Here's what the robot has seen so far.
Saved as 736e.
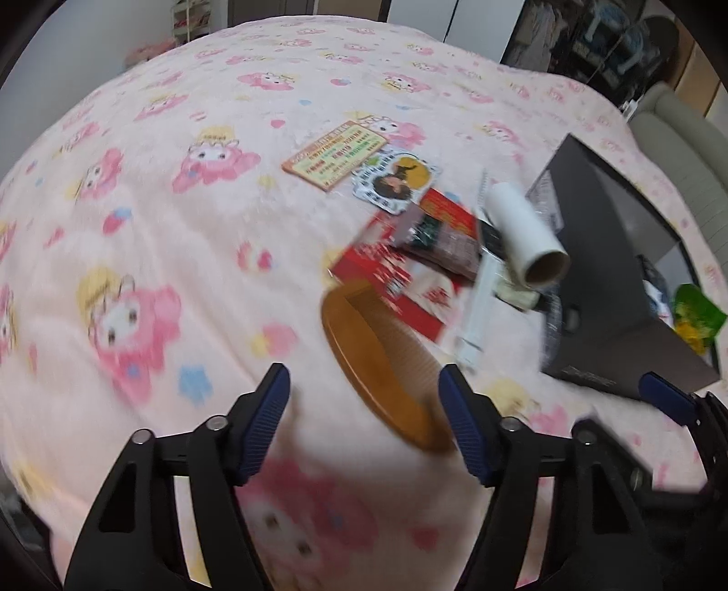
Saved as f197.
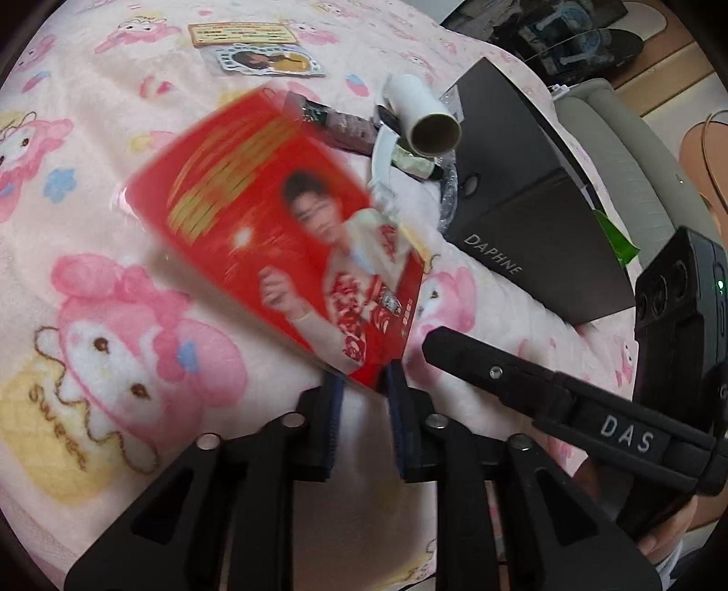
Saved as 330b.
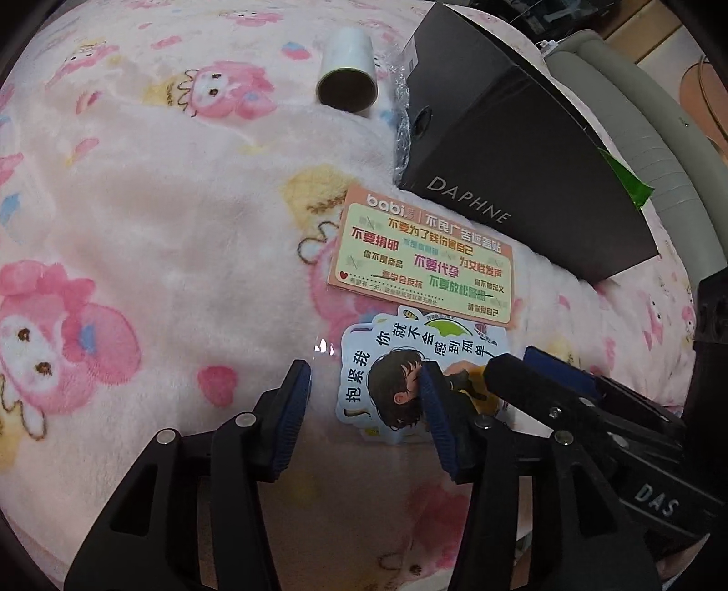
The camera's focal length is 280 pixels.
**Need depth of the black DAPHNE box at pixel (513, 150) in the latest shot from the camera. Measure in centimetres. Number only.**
12.7

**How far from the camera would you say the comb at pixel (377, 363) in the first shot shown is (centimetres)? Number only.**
15.3

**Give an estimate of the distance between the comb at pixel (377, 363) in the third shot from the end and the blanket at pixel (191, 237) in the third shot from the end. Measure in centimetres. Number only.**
15.7

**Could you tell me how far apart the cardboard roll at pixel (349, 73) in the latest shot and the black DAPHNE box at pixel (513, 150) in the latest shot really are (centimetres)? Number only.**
11.4

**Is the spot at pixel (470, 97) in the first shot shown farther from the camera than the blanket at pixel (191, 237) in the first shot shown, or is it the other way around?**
spot at pixel (470, 97) in the first shot shown

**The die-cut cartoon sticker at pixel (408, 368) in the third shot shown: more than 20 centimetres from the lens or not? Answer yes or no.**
no

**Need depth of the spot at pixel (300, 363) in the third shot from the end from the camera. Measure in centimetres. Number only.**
14.9

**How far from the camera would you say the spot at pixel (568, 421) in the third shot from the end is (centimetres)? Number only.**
15.7

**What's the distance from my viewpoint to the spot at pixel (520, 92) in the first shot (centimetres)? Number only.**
57.6

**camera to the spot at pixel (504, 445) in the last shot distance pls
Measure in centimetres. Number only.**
6.1

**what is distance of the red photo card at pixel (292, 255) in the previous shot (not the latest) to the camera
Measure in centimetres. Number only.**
9.9

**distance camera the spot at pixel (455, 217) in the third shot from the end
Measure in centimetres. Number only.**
23.1

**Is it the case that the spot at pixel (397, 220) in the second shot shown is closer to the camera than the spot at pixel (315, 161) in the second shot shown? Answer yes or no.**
no

